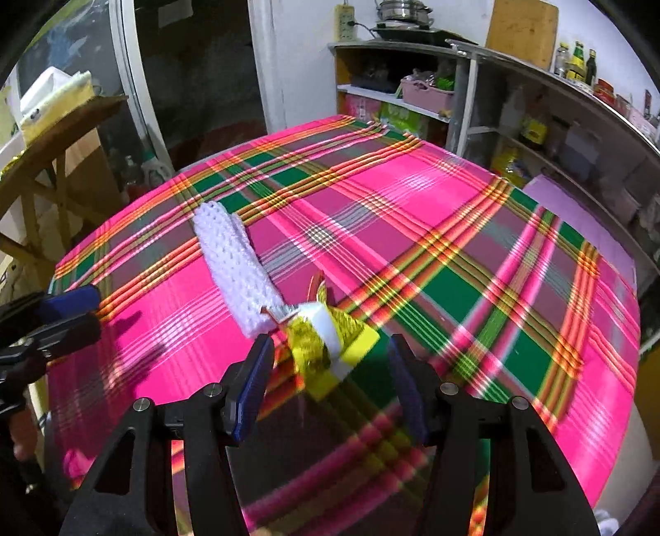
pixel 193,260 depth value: 19.4 centimeters
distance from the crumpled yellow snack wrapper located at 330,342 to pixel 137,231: 26.1 centimeters
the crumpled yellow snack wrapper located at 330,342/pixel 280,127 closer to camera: the crumpled yellow snack wrapper located at 330,342
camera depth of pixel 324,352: 12.1 centimeters
